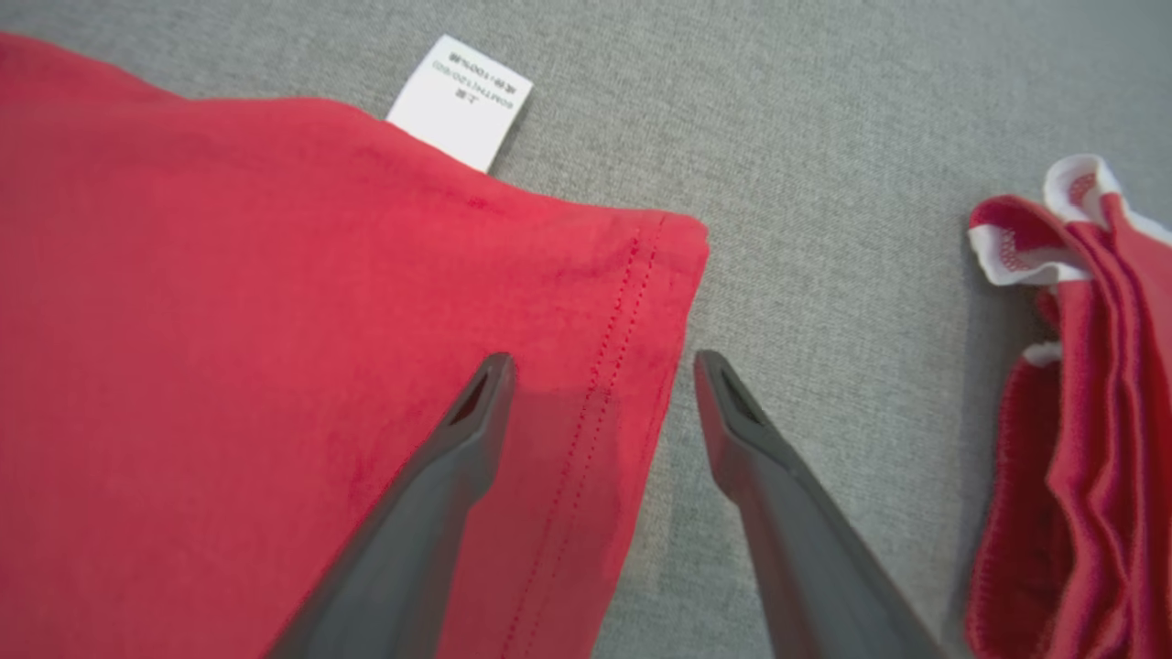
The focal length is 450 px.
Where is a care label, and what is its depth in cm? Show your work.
Location: (461, 97)
Endpoints: (411, 75), (509, 128)
Size in pixels = √((509 − 411)² + (128 − 75)²) = 111 px
Real size ≈ 2.6 cm
Distance = focal length × real size / size in pixels = 450 × 2.6 / 111 = 10.5 cm
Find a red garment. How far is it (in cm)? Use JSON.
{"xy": [275, 273], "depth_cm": 10.3}
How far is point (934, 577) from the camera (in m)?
0.127
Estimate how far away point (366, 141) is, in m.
0.105
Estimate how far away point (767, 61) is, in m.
0.148
